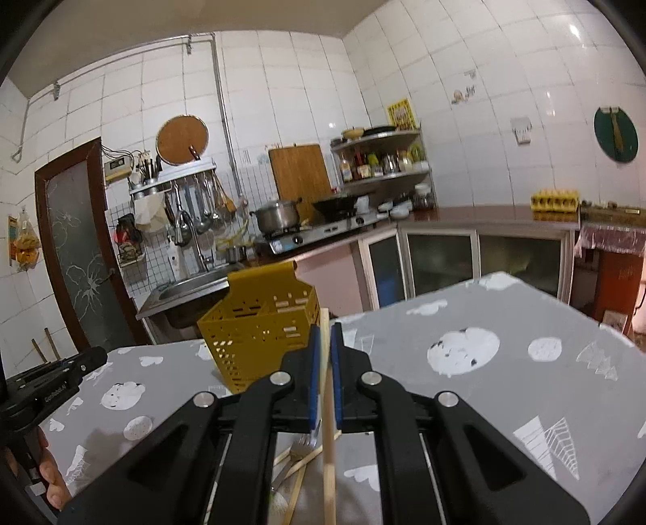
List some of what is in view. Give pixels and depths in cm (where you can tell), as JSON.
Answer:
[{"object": "fork", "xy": [301, 446], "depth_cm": 21.3}, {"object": "wooden chopstick", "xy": [328, 444]}, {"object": "holder", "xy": [259, 331], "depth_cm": 27.8}]

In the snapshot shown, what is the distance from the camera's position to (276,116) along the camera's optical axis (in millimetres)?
1614

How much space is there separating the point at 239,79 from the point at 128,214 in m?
1.26

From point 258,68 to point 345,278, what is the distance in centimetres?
176.8

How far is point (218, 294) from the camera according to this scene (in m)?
1.09

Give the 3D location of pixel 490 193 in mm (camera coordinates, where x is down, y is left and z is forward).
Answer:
(-491, -1144, 1382)

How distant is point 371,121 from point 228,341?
2.34m

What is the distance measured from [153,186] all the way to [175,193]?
0.16 m

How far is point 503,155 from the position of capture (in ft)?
3.89

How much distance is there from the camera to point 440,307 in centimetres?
41.3

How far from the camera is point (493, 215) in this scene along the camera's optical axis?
1.07 m

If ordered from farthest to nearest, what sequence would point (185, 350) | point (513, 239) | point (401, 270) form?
point (401, 270) > point (513, 239) > point (185, 350)

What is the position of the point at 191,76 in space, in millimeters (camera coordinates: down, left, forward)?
(-1379, 964, 1231)

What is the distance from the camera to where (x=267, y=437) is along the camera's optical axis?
5.0cm

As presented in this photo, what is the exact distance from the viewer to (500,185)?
4.237ft

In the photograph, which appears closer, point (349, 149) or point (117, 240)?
point (117, 240)

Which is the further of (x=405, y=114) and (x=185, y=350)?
(x=405, y=114)

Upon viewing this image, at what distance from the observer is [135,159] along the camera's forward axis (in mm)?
1138
